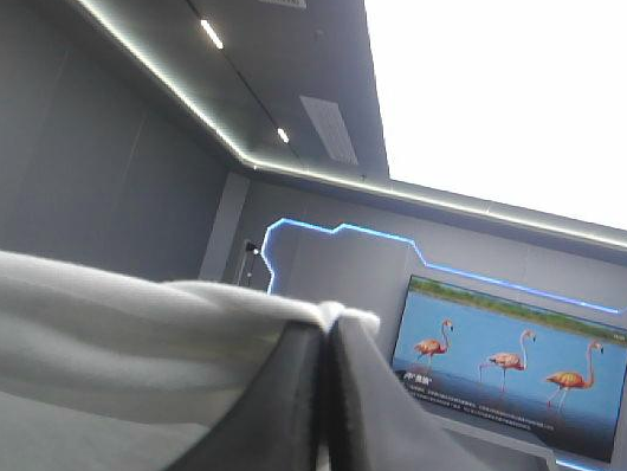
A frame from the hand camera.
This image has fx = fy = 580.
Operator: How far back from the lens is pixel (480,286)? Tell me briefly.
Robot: It's about 3.60 meters away.
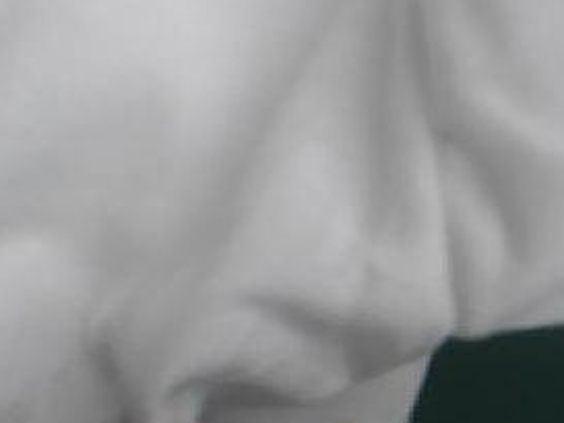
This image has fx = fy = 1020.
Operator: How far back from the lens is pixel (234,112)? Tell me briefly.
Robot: It's about 0.12 meters away.
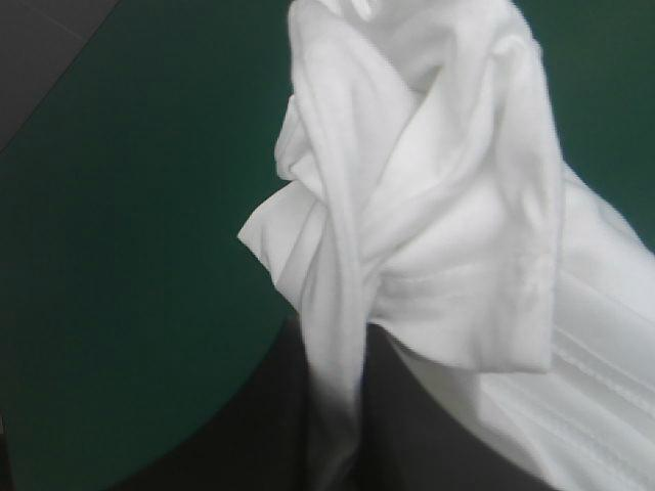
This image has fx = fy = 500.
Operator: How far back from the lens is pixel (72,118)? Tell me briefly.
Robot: It's about 0.54 meters away.
